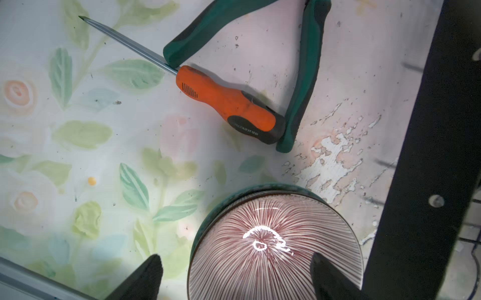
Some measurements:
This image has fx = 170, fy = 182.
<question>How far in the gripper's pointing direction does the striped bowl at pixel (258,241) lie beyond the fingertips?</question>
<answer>1.7 inches.</answer>
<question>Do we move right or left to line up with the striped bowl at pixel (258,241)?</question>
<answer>Right.</answer>
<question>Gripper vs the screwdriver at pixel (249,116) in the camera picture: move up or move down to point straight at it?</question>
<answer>Up.</answer>
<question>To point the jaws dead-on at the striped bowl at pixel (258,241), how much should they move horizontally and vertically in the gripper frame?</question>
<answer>0.9 inches to the right, 1.4 inches down.</answer>
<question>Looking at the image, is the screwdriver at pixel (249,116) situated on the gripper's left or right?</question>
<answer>Right.</answer>
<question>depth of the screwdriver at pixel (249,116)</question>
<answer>5.4 inches.</answer>
